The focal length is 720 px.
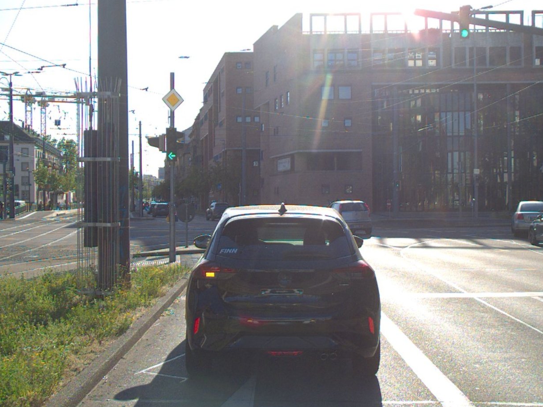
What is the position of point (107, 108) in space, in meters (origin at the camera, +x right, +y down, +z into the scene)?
(-2.41, -1.34, 10.62)

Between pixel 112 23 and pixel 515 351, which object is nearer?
pixel 515 351

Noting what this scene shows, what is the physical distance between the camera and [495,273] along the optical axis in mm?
15029

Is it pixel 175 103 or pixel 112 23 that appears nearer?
pixel 112 23

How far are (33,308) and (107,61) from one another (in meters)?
3.64

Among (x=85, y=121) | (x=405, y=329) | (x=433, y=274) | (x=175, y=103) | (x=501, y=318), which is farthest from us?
(x=175, y=103)

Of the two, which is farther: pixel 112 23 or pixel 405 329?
pixel 112 23

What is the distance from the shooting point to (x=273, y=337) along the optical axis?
5.69 metres

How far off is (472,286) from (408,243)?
42.5 feet

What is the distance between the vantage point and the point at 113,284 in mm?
10605

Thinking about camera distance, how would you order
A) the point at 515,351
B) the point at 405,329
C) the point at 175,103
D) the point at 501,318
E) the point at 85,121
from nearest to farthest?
the point at 515,351 < the point at 405,329 < the point at 501,318 < the point at 85,121 < the point at 175,103

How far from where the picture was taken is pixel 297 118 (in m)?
74.7

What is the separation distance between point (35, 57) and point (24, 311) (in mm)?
12670

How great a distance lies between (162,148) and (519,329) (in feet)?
37.8

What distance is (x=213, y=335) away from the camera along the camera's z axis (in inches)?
227

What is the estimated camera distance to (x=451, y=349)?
726 cm

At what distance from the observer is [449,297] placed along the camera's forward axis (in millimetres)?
11387

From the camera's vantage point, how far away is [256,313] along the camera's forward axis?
226 inches

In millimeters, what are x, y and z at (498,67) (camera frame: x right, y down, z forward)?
(23653, -13496, 73712)

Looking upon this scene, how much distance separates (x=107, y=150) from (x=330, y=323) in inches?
221

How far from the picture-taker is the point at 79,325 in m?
8.06

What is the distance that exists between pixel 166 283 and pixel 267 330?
6.57 m

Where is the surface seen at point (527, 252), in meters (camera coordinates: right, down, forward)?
(7.73, 1.41, 21.46)
